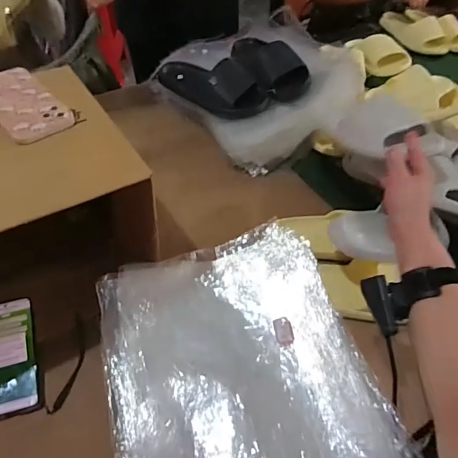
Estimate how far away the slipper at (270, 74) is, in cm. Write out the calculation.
Edge pixels: (245, 38), (301, 96)
Actual span across the view ≈ 18.6 cm
Span in pixels = sqrt((301 - 245)^2 + (96 - 38)^2) = 81 px
Focal length ≈ 390 px
Depth = focal length * actual span / span in pixels = 390 * 18.6 / 81 = 89.6 cm
